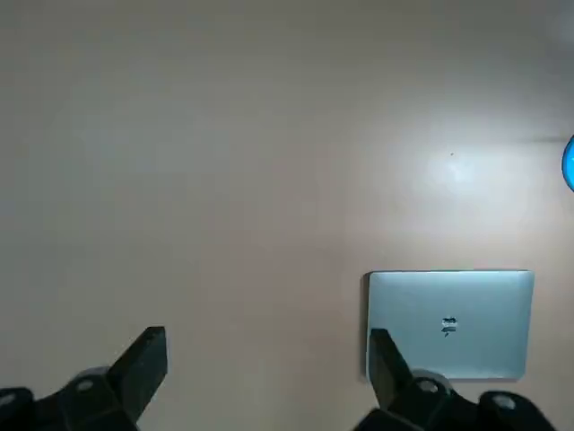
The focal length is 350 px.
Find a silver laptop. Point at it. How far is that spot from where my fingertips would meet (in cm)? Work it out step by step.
Where the fingertips would meet: at (270, 333), depth ≈ 15.6 cm
Silver laptop: at (457, 323), depth ≈ 63.8 cm
Forward = object depth − fingertip depth = 63.8 − 15.6 = 48.2 cm
Right of the fingertips ≈ 32.1 cm
Down from the fingertips ≈ 14.0 cm
Straight-line distance = √(forward² + right² + down²) = √(48.2² + 32.1² + 14.0²) = 59.6 cm
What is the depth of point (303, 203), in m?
0.620
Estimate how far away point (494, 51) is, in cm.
58.5
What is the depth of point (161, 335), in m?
0.161
